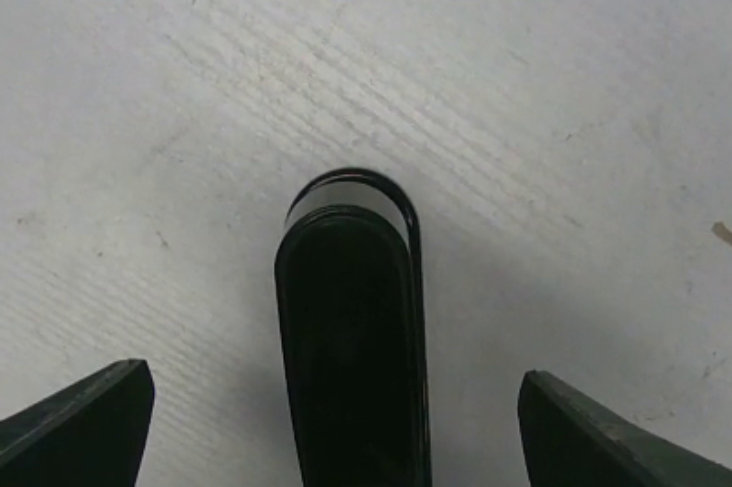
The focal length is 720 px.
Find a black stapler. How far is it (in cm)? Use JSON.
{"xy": [349, 284], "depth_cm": 14.1}
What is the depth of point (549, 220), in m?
0.195
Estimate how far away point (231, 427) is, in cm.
20.6
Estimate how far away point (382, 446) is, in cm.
15.0
